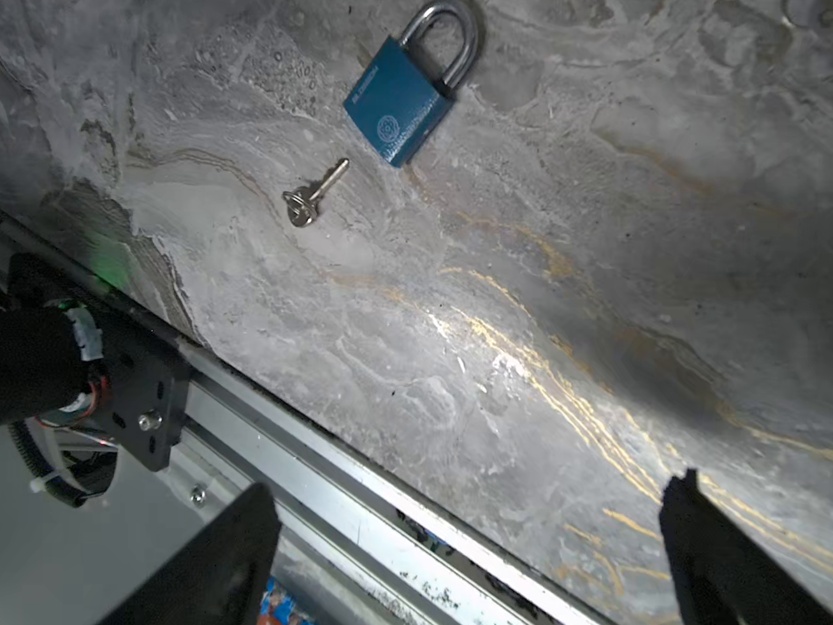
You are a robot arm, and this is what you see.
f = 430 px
<question>From this photo, how wide is the blue padlock?</question>
<answer>4 centimetres.</answer>
<question>Is the small silver key farther from the camera than the blue padlock, or is it the other way around?</question>
<answer>The small silver key.</answer>
